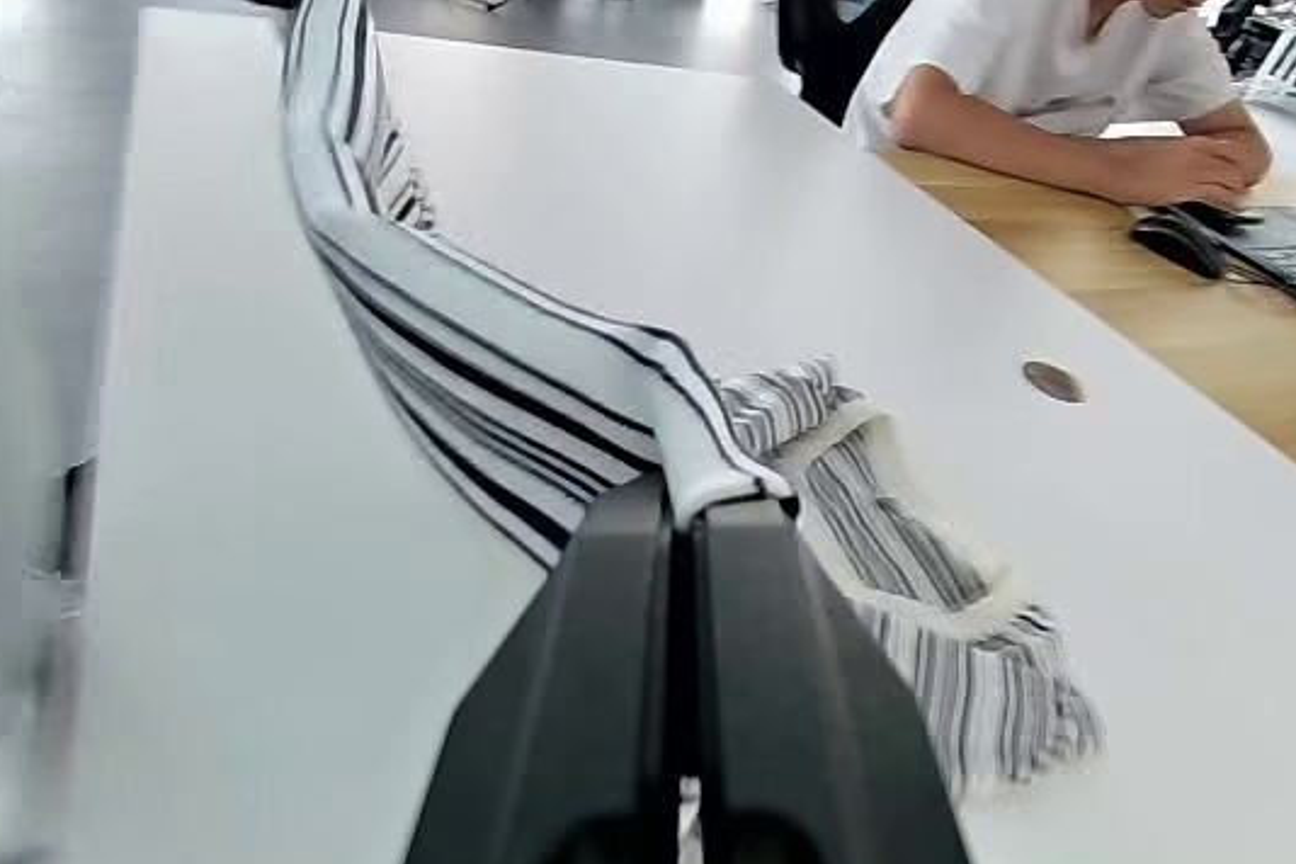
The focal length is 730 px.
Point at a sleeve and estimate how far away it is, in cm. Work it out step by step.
Location: (1192, 86)
Opposite edges: (1141, 93), (1219, 54)
Size in pixels = sqrt((1219 - 1141)^2 + (93 - 54)^2) = 87 px
Actual size ≈ 10.8 cm
Depth = focal length * actual size / size in pixels = 730 * 10.8 / 87 = 90.6 cm
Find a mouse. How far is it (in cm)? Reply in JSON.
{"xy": [1171, 236], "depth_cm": 73.8}
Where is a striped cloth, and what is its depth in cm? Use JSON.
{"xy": [535, 396], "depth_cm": 11.9}
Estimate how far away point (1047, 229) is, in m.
0.73
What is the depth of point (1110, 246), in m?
0.73
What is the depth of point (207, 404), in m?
0.32
